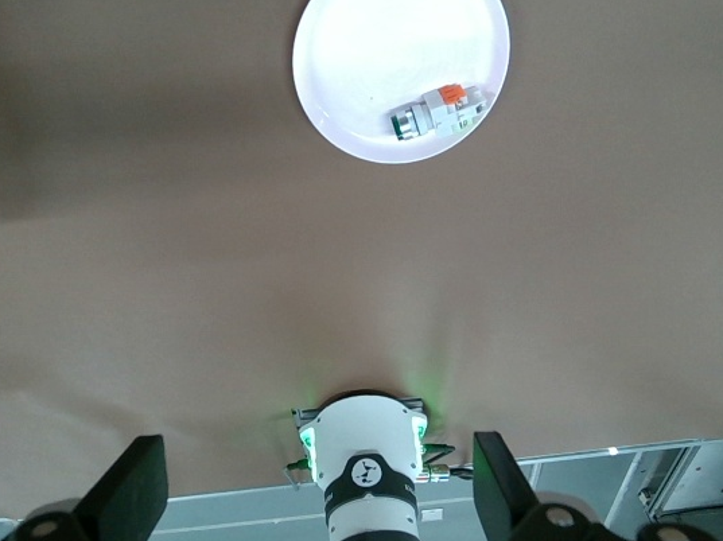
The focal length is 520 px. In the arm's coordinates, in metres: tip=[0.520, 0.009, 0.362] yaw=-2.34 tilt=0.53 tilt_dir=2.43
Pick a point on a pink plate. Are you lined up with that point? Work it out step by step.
Pink plate: at (365, 49)
Going straight down, the gripper lands at: (321, 70)
Error right in the image ≈ 0.038 m
Error up in the image ≈ 0.016 m
Image right, in the arm's axes = (cos(yaw), sin(yaw)) = (cos(-2.34), sin(-2.34)) = (-0.696, -0.718)
Image up, in the arm's axes = (-sin(yaw), cos(yaw)) = (0.718, -0.696)
Move = error right × image right + error up × image up = 0.038 × (-0.696, -0.718) + 0.016 × (0.718, -0.696) = (-0.015, -0.038) m
Goal = tip + move = (0.520, 0.009) + (-0.015, -0.038) = (0.505, -0.029) m
Distance to move = √((-0.015)² + (-0.038)²) = 0.041 m
Lined up (within 0.02 m)? 0.041 ≥ 0.02, so no
